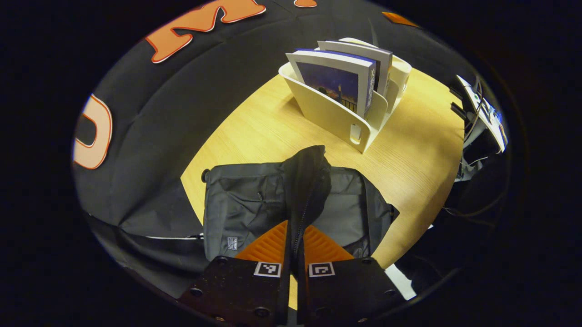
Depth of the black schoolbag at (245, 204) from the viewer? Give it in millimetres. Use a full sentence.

The range from the camera to the black schoolbag at (245, 204) is 317mm.

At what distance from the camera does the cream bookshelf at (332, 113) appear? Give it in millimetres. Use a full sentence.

From where the picture was taken, the cream bookshelf at (332, 113) is about 278mm away.

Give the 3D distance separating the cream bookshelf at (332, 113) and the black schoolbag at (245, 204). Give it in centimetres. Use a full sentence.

The estimated distance from the black schoolbag at (245, 204) to the cream bookshelf at (332, 113) is 29.9cm.

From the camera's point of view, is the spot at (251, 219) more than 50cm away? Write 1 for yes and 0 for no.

0

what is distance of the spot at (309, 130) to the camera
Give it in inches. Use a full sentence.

The spot at (309, 130) sits 15.9in from the camera.

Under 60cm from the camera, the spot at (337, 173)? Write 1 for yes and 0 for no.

1

